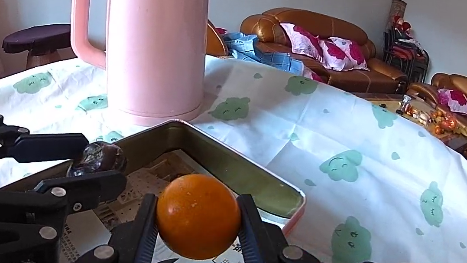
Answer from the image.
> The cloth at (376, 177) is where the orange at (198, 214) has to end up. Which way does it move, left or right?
Right.
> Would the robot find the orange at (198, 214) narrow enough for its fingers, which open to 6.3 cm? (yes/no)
Yes.
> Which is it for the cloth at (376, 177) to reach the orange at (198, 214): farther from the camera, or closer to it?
Closer.
